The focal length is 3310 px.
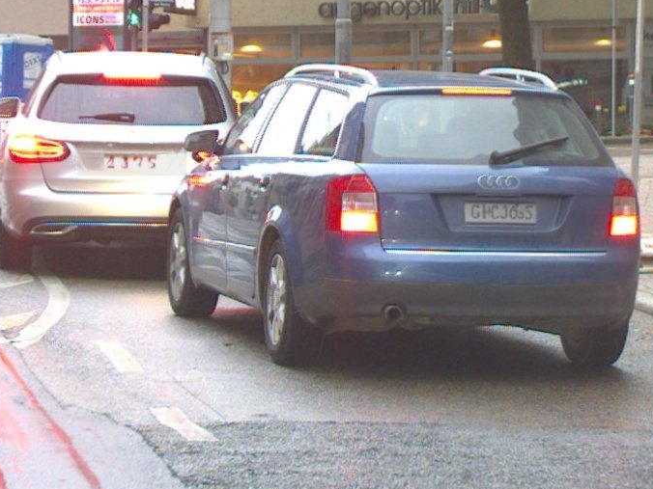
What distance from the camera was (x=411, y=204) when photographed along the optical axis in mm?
15268

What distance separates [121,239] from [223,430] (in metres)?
7.88

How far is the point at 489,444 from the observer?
13109 mm

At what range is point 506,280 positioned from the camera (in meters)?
15.3

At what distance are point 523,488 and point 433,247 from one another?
372 centimetres

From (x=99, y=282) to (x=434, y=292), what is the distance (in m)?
6.35

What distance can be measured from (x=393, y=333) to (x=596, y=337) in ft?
3.75

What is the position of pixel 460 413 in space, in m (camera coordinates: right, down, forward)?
(0.58, 0.73, 14.46)

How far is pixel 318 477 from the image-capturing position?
11757 mm

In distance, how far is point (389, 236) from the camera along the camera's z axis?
49.7 feet

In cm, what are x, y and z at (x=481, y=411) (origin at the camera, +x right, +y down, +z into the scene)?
(68, 73, 1468)

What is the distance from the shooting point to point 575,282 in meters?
15.5

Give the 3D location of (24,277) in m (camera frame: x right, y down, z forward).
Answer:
(-1.94, 0.21, 21.25)

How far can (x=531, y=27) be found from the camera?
60.1 metres

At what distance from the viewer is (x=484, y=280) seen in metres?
15.2

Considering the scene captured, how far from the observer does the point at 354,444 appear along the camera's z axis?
13.0 m
